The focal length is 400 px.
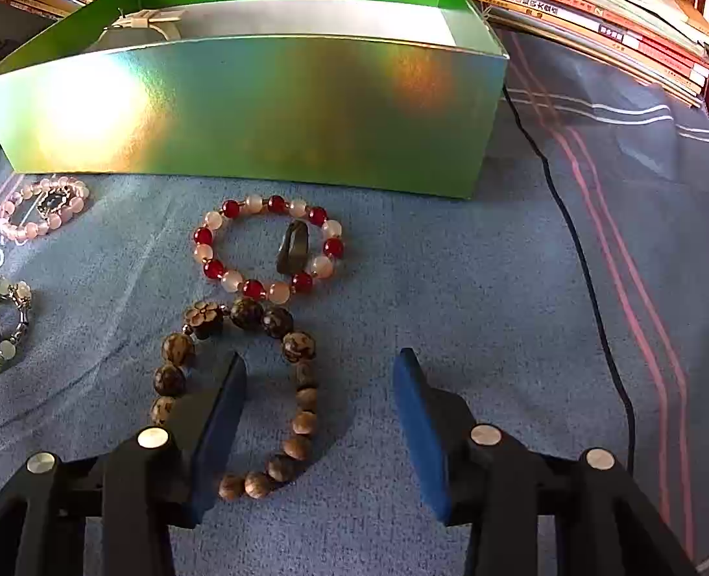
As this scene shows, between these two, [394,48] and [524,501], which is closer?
[524,501]

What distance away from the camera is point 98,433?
10.7cm

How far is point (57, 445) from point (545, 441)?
6.46 inches

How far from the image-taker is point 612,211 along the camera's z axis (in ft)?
0.593

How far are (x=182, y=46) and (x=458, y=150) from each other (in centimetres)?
11.8

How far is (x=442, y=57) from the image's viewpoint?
4.76 inches

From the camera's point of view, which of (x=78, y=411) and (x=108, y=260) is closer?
(x=78, y=411)

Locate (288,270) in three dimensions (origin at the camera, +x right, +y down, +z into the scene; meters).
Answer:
(-0.024, -0.007, 0.148)

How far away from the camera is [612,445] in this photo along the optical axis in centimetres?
11.1

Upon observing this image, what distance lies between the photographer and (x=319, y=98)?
0.457ft

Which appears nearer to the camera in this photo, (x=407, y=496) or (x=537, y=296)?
(x=407, y=496)

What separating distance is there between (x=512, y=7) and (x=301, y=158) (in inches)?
12.86

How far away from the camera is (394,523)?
100mm

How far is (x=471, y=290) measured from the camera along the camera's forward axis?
0.491 ft

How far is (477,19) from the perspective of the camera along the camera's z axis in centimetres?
14.9

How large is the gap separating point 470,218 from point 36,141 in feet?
0.762

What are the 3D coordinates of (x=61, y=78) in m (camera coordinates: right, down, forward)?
(-0.132, -0.094, 0.126)
